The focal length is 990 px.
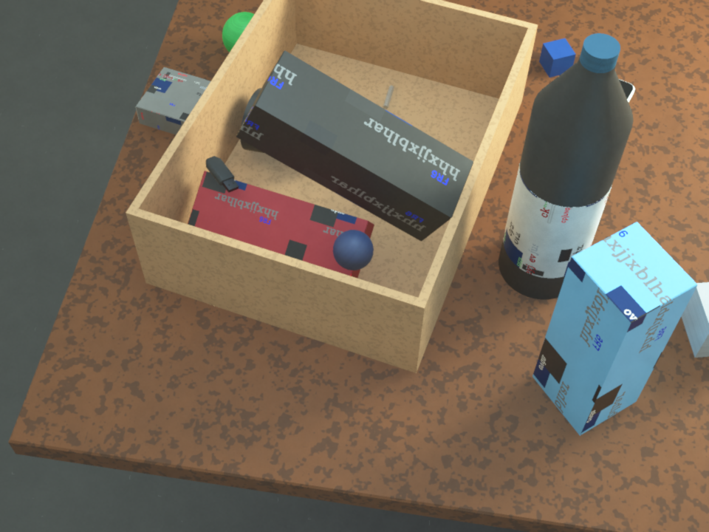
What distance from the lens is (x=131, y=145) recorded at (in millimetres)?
1154

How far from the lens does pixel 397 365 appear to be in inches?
38.84

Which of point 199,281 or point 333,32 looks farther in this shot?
point 333,32

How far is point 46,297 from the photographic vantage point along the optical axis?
175.7 centimetres

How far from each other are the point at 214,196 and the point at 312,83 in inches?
6.63

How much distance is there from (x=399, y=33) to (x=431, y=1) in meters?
0.066

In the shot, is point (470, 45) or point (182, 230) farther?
point (470, 45)

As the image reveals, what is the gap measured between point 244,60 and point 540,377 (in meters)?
0.471

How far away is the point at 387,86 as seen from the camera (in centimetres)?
120.9

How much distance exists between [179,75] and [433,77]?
30.6 cm

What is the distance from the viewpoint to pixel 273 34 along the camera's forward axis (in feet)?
3.806

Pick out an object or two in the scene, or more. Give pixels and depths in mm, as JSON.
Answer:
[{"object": "ball", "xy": [353, 250], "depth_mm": 950}, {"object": "plug", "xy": [221, 174], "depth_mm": 1008}]

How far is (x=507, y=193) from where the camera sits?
1118 mm

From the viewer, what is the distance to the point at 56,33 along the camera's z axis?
7.040 ft

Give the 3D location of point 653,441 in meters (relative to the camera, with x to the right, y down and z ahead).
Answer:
(0.285, 0.167, 0.946)

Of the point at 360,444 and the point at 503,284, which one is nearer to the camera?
the point at 360,444

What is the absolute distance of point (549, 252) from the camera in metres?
0.969

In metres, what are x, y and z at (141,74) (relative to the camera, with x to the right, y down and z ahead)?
(-0.446, -0.401, 2.078)
